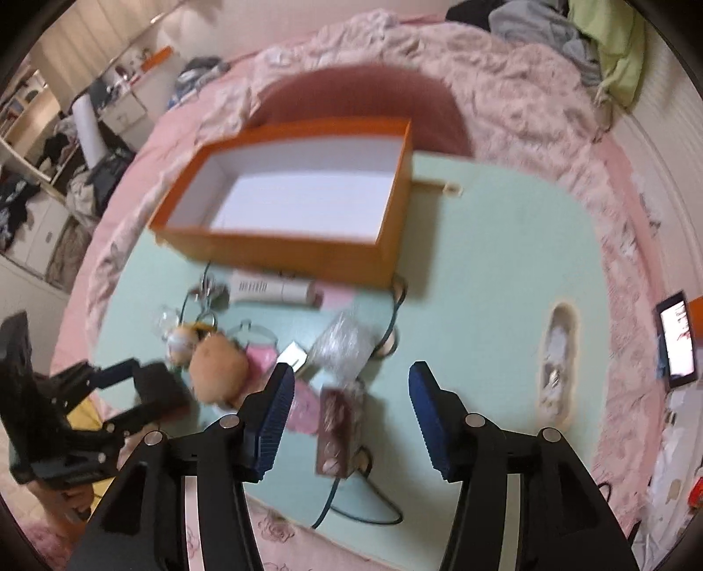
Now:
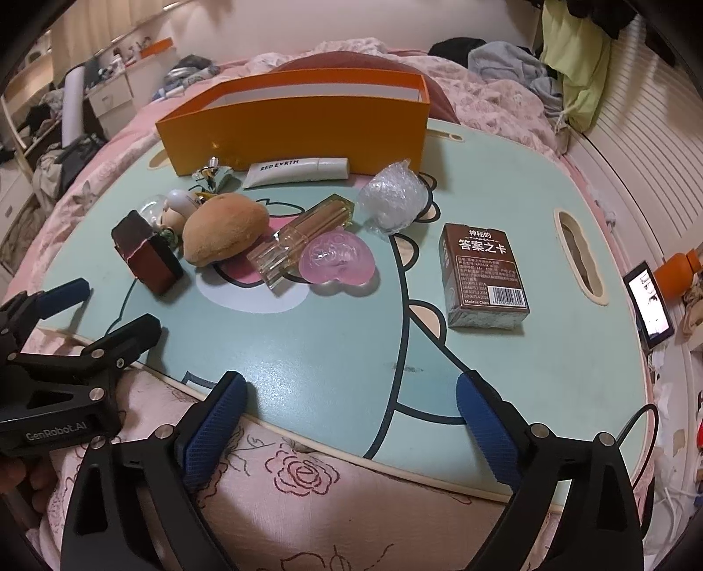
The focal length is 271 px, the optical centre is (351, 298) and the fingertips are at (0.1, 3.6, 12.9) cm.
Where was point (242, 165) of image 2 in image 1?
[231, 262]
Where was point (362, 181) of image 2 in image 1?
[328, 301]
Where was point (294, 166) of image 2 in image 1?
[264, 290]
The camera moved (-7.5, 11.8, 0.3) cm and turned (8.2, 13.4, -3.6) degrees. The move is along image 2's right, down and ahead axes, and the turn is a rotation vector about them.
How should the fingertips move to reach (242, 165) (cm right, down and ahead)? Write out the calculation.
In image 1: (231, 262)
Lens distortion: too large to triangulate
Estimated depth ≈ 20.4 cm
Right of the camera ≈ -9.5 cm
Down from the camera ≈ -11.7 cm
From the fingertips = (right, down, depth) − fingertips = (-9.5, -11.7, 20.4) − (0.1, 3.6, 12.9) = (-9.6, -15.3, 7.5) cm
Between the fingers? no
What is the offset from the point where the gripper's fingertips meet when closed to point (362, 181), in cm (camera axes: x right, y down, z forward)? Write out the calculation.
In image 1: (328, 301)
Lens distortion: small
Without the rotation = (328, 301) rotated by (-8.2, -13.4, 3.6) degrees = (259, 338)
Parallax in y = 338 − 181 = 157 px
Pixels from centre = 338 − 298 = 40 px
Depth = (focal length × move down − pixels from centre × move ahead) / parallax = (271 × 11.8 − 40 × 0.3) / 157 = (3197.8 − 12) / 157 = 3185.8 / 157 = 20.3 cm
Right of the camera ≈ 0.9 cm
Down from the camera ≈ -9.4 cm
From the fingertips = (right, down, depth) − fingertips = (0.9, -9.4, 20.3) − (0.1, 3.6, 12.9) = (0.8, -13.0, 7.4) cm
Between the fingers? no
